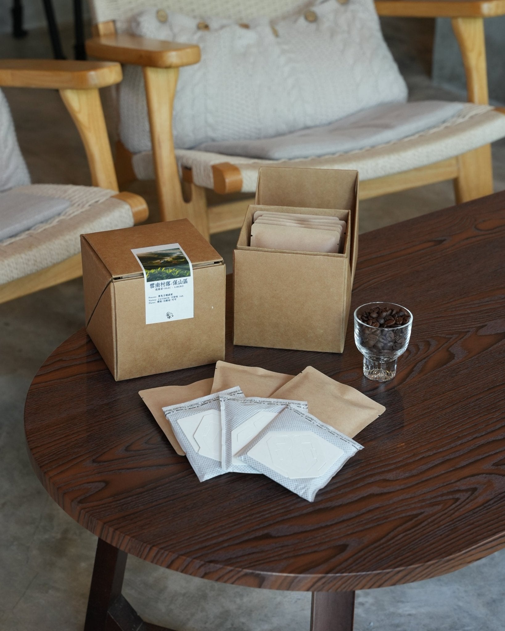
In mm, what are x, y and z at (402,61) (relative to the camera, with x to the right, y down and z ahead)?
(857, -1455, 4059)

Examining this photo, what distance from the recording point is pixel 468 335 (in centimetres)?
91

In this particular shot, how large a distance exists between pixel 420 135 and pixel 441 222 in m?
0.58

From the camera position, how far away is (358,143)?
1.68m

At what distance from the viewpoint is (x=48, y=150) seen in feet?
9.28

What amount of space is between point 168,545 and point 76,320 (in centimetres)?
123

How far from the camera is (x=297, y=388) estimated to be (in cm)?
78

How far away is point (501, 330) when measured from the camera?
913 mm

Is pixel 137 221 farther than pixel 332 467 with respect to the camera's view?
Yes

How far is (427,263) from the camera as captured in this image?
3.59 ft

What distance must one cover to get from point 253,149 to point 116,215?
1.51 ft

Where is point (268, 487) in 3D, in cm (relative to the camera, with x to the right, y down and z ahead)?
(1, 16, 65)

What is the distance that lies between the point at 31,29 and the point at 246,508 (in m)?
5.08

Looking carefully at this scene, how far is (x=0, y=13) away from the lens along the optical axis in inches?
191

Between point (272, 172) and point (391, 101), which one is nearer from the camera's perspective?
point (272, 172)

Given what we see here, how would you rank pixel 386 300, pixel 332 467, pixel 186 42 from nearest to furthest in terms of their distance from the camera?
pixel 332 467 < pixel 386 300 < pixel 186 42

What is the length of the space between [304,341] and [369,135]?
97cm

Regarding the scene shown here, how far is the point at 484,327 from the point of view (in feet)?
3.02

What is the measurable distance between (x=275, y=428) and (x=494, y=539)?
222 mm

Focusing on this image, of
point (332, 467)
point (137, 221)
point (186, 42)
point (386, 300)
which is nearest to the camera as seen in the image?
point (332, 467)

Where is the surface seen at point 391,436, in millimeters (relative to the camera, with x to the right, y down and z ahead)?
(142, 124, 725)

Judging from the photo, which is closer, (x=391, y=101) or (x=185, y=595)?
(x=185, y=595)

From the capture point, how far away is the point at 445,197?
2.41m
